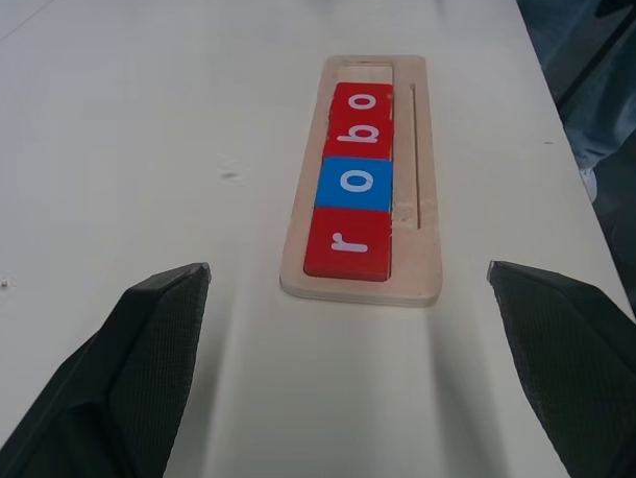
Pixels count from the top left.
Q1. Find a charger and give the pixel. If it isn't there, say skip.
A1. skip

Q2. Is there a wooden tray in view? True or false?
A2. True

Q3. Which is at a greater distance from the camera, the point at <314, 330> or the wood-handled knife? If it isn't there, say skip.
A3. skip

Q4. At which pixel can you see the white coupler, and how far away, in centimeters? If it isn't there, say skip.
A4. skip

